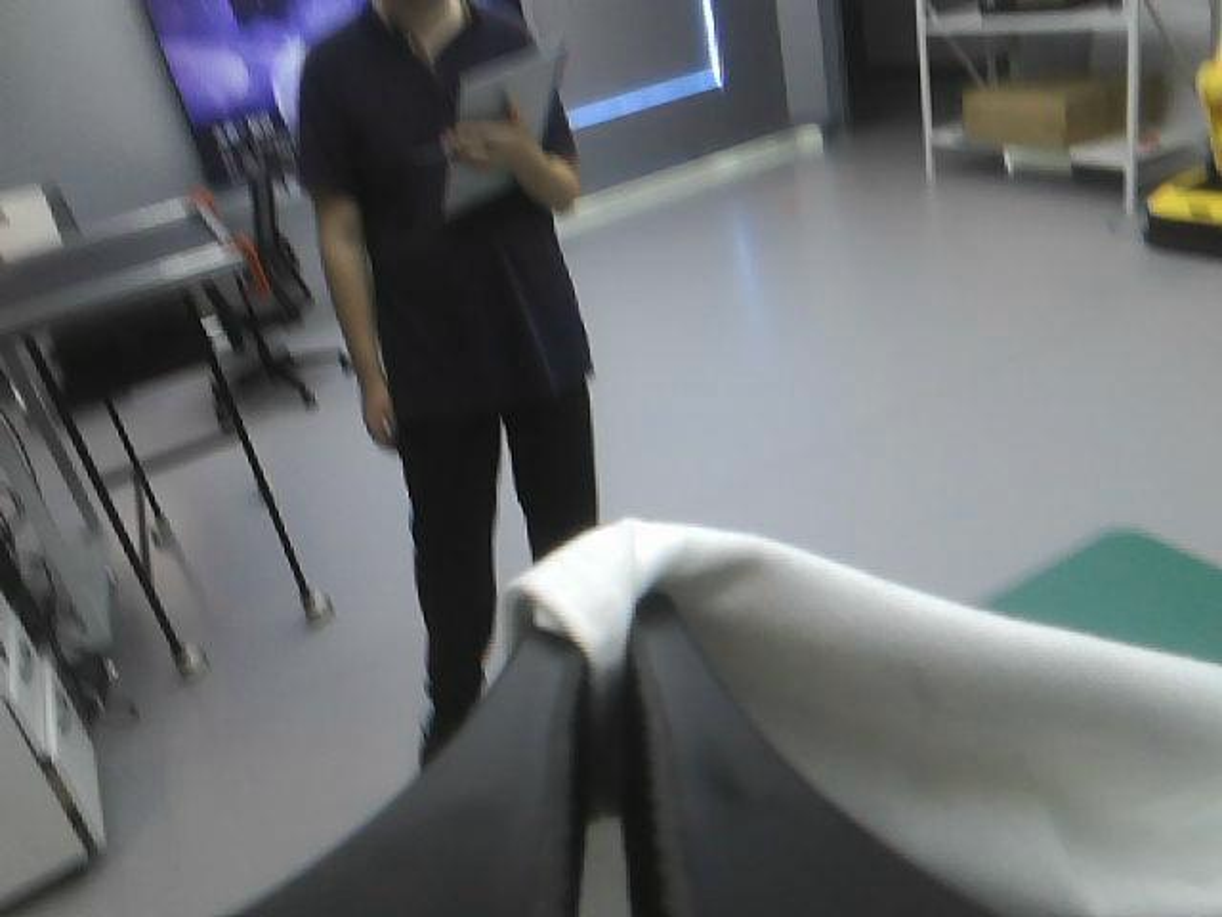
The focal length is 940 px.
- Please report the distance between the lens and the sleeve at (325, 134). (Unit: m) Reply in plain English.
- Roughly 1.47m from the viewpoint.
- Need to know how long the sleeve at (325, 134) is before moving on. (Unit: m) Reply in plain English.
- I'd put the sleeve at (325, 134) at 0.18m.
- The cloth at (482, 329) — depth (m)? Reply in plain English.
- Roughly 1.64m from the viewpoint.
